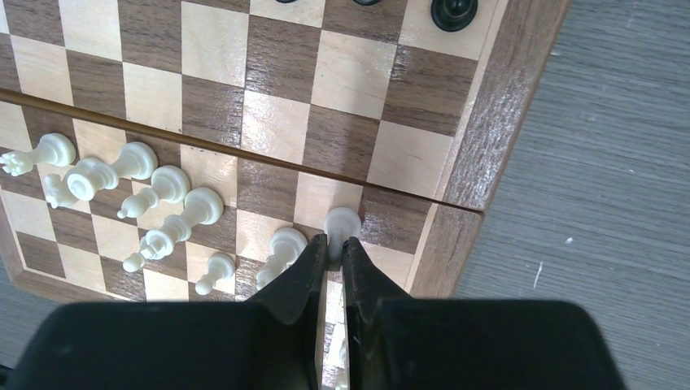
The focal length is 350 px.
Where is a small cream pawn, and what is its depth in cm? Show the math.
Pixel: (221, 264)
Edge pixels: (206, 294), (227, 255)
Span in the image = √((227 − 206)² + (294 − 255)²) = 44 px
Actual span ≈ 2.3 cm
Depth = focal length × actual span ÷ span in the image = 350 × 2.3 ÷ 44 = 18.3 cm
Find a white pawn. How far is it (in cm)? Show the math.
Pixel: (168, 190)
Edge pixels: (124, 201), (188, 177)
Span in the image = √((188 − 124)² + (201 − 177)²) = 68 px
Actual span ≈ 3.1 cm
Depth = focal length × actual span ÷ span in the image = 350 × 3.1 ÷ 68 = 16.0 cm
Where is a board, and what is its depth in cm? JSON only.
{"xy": [67, 244], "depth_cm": 22.0}
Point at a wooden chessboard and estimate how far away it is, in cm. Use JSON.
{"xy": [326, 84], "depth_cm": 14.5}
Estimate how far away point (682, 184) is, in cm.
15.5
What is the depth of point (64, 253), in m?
0.224
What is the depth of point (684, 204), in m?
0.158
